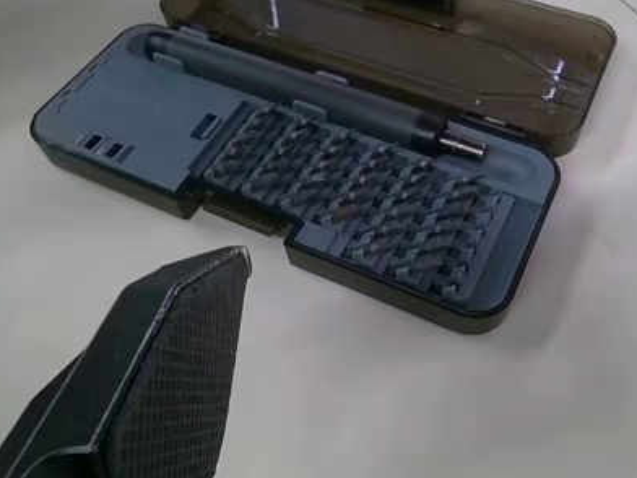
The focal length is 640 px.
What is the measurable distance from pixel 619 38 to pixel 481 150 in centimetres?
12.1

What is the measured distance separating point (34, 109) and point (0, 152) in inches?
1.04

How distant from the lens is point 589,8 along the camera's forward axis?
31.3 cm

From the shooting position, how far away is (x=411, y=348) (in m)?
0.21

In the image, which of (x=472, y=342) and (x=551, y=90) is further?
(x=551, y=90)

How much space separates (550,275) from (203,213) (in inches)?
5.19

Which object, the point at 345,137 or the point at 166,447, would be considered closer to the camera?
the point at 166,447

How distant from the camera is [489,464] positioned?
185 millimetres

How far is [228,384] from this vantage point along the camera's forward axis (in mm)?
95

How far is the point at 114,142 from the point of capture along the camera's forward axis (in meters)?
0.26

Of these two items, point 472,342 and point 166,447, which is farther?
point 472,342

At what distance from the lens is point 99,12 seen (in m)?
0.33

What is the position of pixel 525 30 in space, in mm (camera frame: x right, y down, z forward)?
(97, -98, 291)

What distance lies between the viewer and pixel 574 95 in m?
0.27

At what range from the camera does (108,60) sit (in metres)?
0.29

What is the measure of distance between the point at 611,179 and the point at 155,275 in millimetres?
217

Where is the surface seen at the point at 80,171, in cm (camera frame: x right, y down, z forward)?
(-9.4, -2.7, 26.4)
